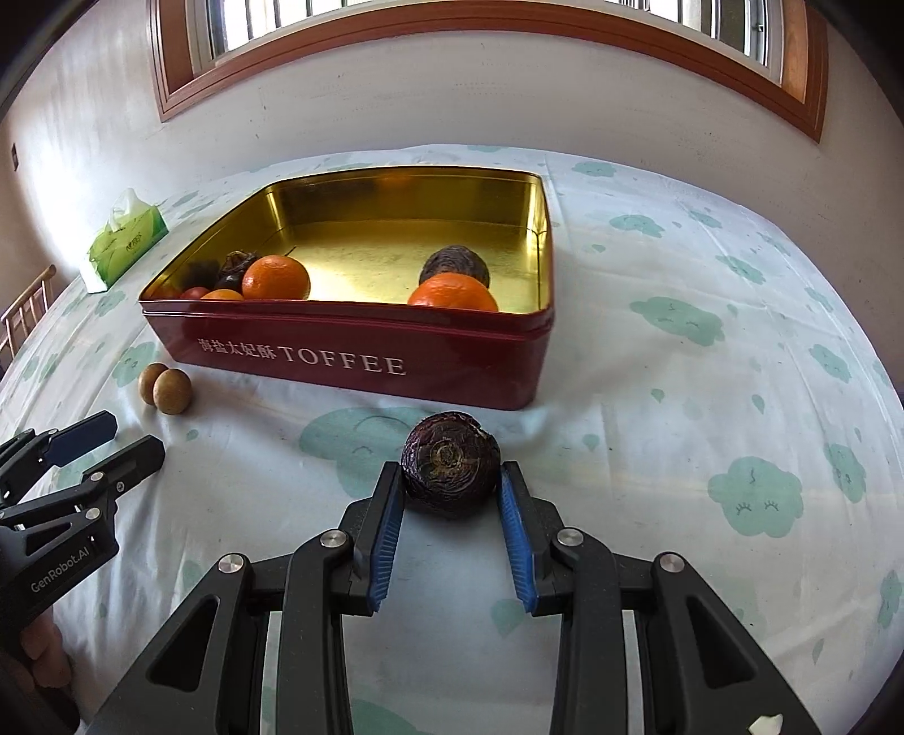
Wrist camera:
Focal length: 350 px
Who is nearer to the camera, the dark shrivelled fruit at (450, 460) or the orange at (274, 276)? the dark shrivelled fruit
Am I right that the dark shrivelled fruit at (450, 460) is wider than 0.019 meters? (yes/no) yes
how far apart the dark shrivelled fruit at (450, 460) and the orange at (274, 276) 14.0 centimeters
